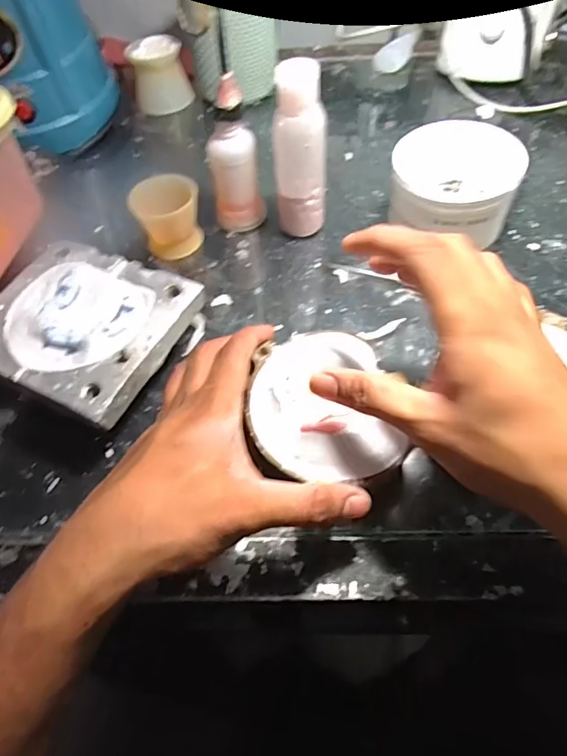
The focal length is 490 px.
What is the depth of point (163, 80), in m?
0.499
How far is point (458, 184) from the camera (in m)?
0.350
